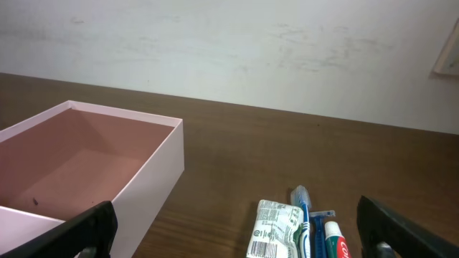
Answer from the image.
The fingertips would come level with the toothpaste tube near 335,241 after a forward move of 0.11 m.
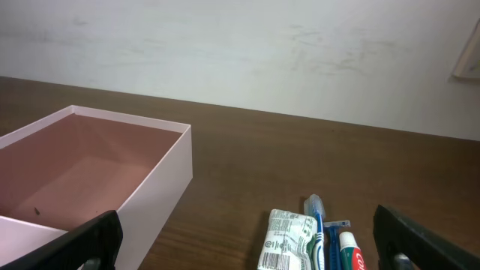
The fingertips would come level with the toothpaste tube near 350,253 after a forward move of 0.11 m.
